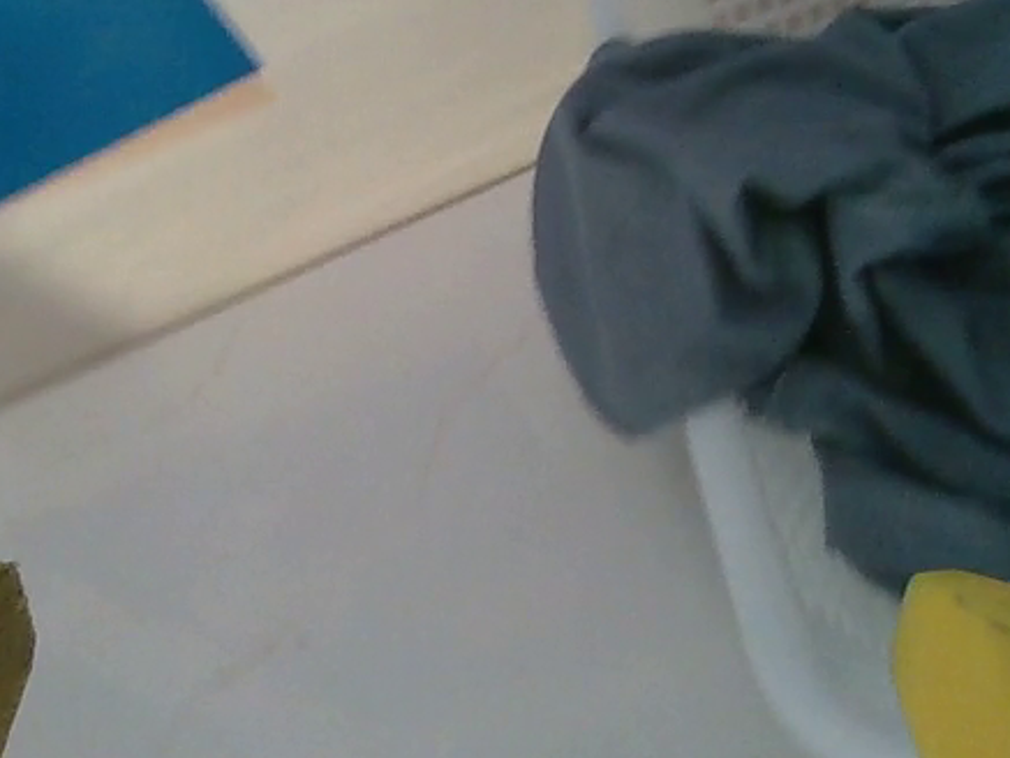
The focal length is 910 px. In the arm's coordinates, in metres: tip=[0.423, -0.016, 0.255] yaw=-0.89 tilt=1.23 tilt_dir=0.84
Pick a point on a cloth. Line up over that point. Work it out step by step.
Cloth: at (902, 229)
Going straight down, the gripper lands: below the image
Error right in the image ≈ 0.074 m
Error up in the image ≈ 0.133 m
Image right, in the arm's axes = (cos(yaw), sin(yaw)) = (cos(-0.89), sin(-0.89)) = (0.629, -0.777)
Image up, in the arm's axes = (-sin(yaw), cos(yaw)) = (0.777, 0.629)
Move = error right × image right + error up × image up = 0.074 × (0.629, -0.777) + 0.133 × (0.777, 0.629) = (0.150, 0.026) m
Target = tip + move = (0.423, -0.016) + (0.150, 0.026) = (0.573, 0.010) m
Distance to move = √(0.150² + 0.026²) = 0.152 m
Lined up to begin with (within 0.02 m)? 0.152 ≥ 0.02, so no
